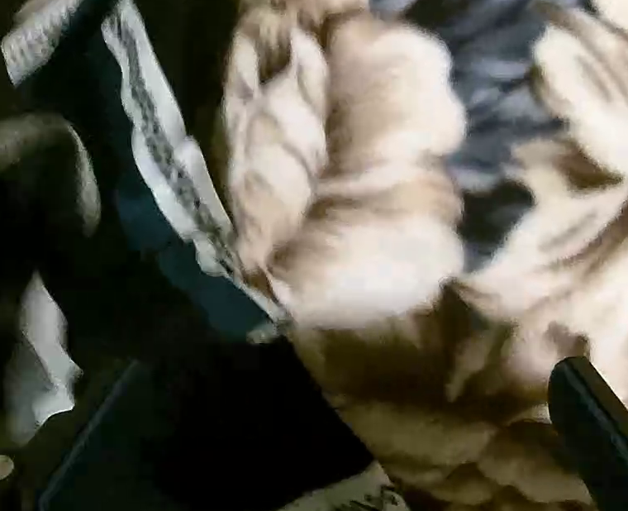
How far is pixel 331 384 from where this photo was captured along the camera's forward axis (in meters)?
0.181

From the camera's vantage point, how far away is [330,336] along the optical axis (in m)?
0.181

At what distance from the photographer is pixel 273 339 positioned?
0.603 feet

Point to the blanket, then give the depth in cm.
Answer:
(601, 119), 14.9 cm

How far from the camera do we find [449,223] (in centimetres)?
16.7

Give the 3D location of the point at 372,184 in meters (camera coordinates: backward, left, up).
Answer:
(-0.175, -0.020, 0.025)

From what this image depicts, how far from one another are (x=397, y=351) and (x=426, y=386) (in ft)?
0.054

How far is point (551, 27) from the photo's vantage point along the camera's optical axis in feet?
0.507

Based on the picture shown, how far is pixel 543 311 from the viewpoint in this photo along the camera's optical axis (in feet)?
0.515

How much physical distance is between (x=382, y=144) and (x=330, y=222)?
0.109 feet

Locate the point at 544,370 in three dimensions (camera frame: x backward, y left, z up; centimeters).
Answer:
(-15.6, -7.7, -4.0)

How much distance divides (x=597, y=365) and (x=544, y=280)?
0.115ft

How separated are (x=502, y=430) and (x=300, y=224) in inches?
4.06

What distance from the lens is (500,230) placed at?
0.531ft

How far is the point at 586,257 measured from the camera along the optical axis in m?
0.152
